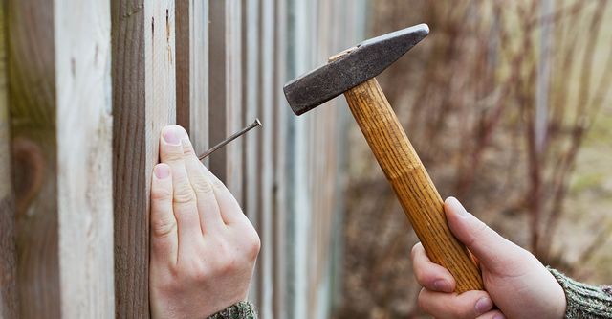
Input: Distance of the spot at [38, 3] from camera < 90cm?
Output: Yes
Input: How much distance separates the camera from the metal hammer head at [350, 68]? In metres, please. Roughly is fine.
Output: 0.86m
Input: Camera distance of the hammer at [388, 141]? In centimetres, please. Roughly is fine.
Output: 87cm
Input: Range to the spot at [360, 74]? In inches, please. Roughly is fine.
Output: 34in
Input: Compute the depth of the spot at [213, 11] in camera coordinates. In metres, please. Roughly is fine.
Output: 0.91m
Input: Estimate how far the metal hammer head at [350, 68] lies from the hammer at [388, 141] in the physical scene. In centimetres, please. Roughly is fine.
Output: 6cm
